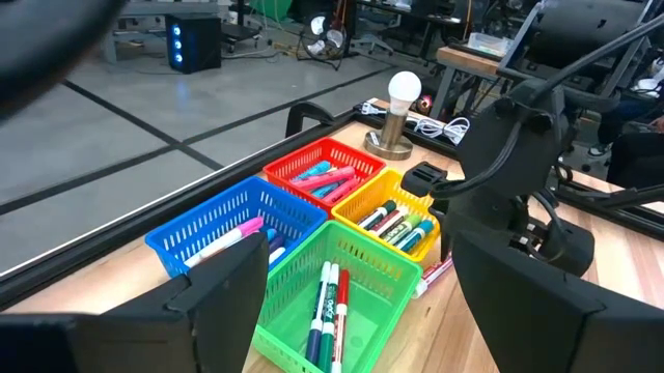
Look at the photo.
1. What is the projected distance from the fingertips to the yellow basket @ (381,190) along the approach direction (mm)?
roughly 366 millimeters
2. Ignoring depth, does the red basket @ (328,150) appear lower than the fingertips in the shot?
no
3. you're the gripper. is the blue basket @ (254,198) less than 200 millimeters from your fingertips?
no
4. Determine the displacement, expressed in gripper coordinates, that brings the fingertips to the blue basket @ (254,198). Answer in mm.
left by 111 millimeters / down by 98 millimeters / forward by 295 millimeters
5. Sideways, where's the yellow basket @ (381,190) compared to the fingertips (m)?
right by 0.057 meters
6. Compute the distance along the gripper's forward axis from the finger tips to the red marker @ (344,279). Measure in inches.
roughly 8.4 inches
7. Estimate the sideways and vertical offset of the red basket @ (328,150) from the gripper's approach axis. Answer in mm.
left by 21 millimeters / down by 72 millimeters
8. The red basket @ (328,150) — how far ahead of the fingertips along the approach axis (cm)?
roughly 44.0 centimeters
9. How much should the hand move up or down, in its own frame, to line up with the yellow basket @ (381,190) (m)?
down by 0.113 meters
